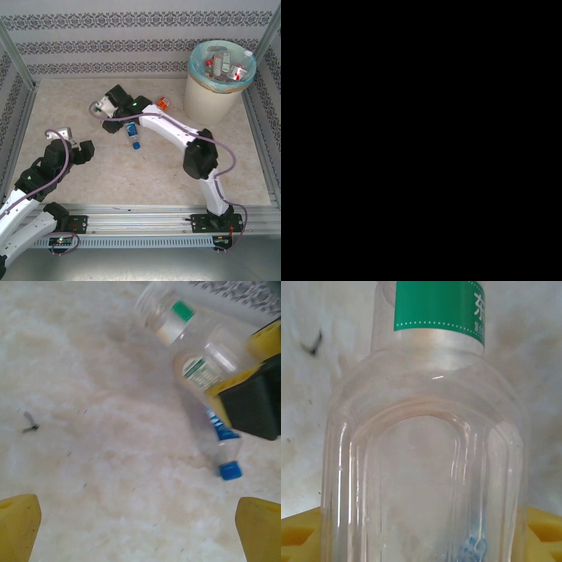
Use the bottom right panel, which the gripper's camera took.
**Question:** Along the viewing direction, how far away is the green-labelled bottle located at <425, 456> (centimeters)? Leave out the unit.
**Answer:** 25.2

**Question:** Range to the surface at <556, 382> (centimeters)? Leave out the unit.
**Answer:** 28.9

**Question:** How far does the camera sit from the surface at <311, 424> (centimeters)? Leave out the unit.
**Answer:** 24.9

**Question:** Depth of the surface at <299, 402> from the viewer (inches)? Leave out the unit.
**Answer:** 9.9

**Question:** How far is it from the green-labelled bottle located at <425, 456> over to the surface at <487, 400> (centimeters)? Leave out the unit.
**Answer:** 9.8

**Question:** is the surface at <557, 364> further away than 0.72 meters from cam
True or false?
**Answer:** False.

